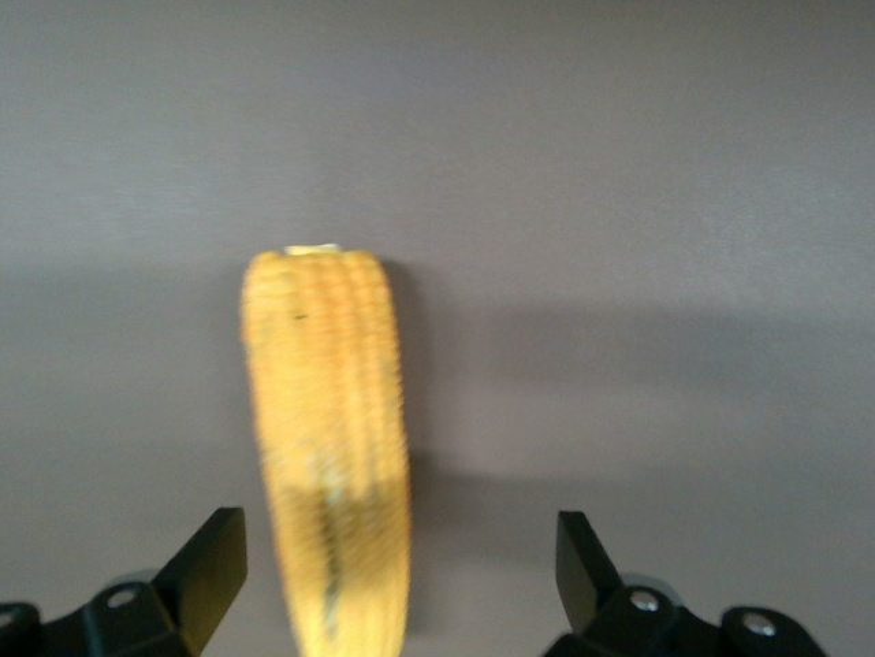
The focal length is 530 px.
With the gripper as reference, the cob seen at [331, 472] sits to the left.
